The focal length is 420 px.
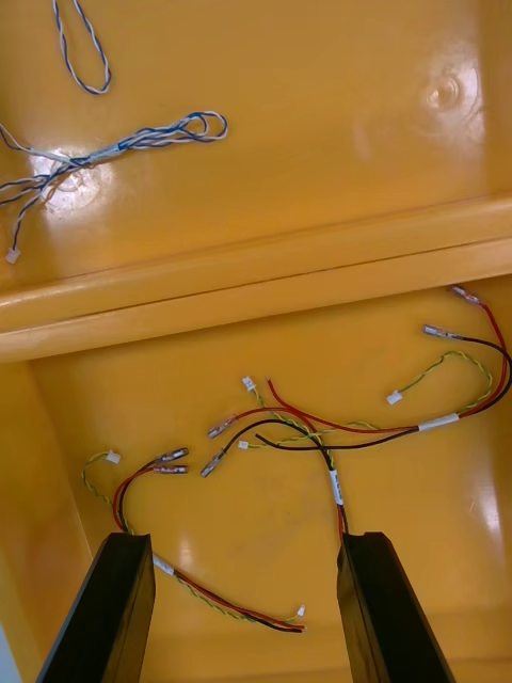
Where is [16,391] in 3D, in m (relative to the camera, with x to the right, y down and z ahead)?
(-0.137, 0.030, 0.248)

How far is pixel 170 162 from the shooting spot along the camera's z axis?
0.759ft

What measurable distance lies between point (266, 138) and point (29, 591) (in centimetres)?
28.2

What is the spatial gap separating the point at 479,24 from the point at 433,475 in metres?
0.249

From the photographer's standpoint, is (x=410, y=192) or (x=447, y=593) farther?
(x=447, y=593)

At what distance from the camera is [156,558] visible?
287 millimetres

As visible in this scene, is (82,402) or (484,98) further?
(82,402)

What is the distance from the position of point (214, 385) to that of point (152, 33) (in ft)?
0.639

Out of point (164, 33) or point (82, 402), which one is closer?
point (164, 33)

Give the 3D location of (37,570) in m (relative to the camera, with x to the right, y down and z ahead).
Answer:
(-0.122, 0.133, 0.242)

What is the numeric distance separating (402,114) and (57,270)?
0.212 meters

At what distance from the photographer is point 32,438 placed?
25.6cm

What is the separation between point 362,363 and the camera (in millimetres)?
250

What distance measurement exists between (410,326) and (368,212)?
0.069 meters

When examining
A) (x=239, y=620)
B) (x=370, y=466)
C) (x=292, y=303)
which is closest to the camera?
(x=292, y=303)

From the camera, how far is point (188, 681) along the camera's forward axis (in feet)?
1.019

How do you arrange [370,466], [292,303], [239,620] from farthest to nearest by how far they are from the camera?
1. [239,620]
2. [370,466]
3. [292,303]

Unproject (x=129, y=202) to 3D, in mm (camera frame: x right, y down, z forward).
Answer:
(-66, -79, 238)

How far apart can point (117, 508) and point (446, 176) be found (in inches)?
11.23

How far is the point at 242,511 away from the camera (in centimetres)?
27.6

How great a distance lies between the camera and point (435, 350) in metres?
0.245

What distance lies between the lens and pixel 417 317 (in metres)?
0.242

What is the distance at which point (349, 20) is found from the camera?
0.211m
